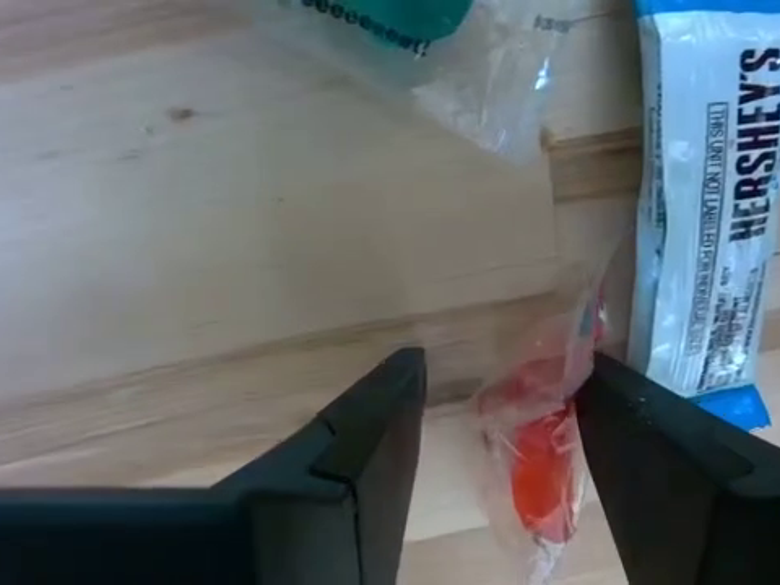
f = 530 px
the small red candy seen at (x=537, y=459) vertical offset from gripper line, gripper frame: Down by 1.5 cm
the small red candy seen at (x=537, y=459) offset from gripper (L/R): Right by 0.5 cm
